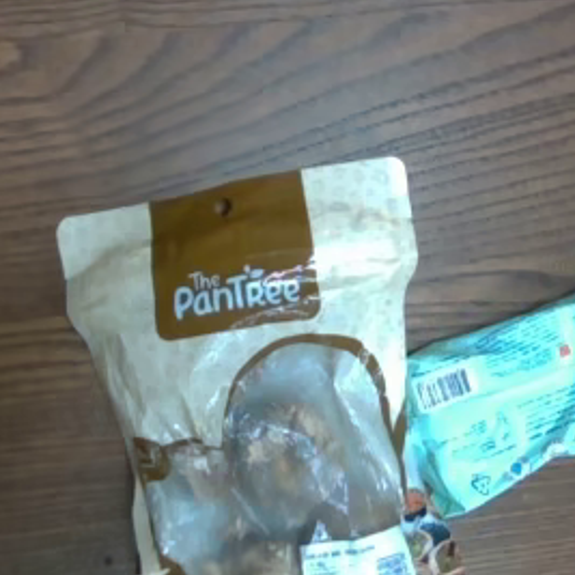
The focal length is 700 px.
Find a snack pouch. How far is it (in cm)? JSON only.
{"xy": [235, 281], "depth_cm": 29.0}
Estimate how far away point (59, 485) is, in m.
0.323
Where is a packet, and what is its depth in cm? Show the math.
Position in the image: (528, 388)
Endpoints: (501, 323), (549, 459)
Apparent size = sqrt((549 - 501)^2 + (459 - 323)^2) = 144 px
Actual size: about 6.6 cm
Distance from the camera = focal length * actual size / apparent size = 700 * 6.6 / 144 = 32.1 cm
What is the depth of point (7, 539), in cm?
32.2
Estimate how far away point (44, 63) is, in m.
0.310
